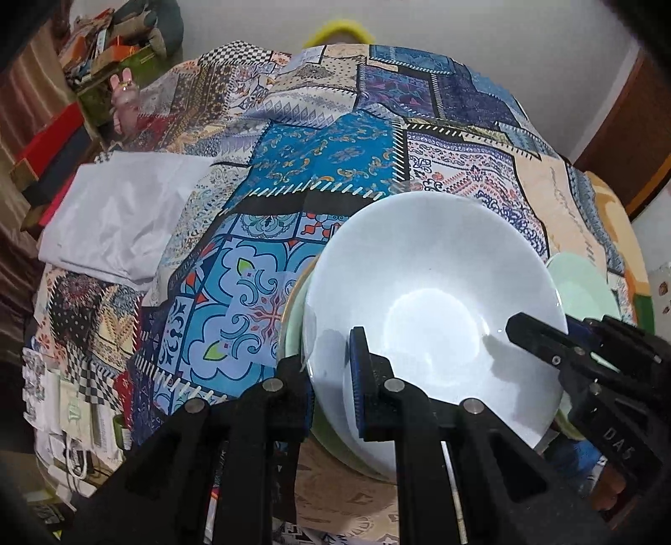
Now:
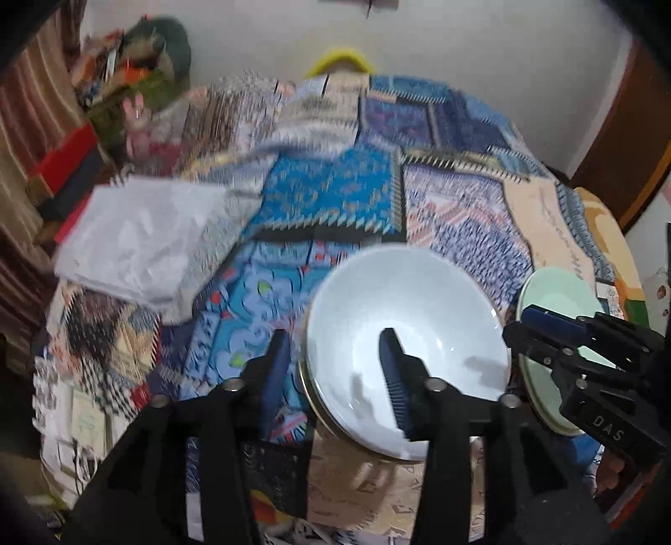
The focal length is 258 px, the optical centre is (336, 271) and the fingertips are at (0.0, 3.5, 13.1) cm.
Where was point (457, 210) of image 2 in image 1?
[466, 182]
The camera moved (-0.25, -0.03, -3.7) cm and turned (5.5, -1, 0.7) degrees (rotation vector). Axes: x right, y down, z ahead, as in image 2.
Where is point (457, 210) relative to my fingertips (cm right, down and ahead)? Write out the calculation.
In image 1: (466, 182)
Lens distortion: too large to triangulate
Depth by eye ≈ 30.9 cm
Right of the camera ≈ 16.0 cm
Down from the camera ≈ -8.0 cm
From the fingertips = (right, down, depth) − fingertips = (16.0, -8.0, 30.9) − (0.0, 3.5, 13.1) = (16.0, -11.5, 17.8) cm
Between the fingers? no
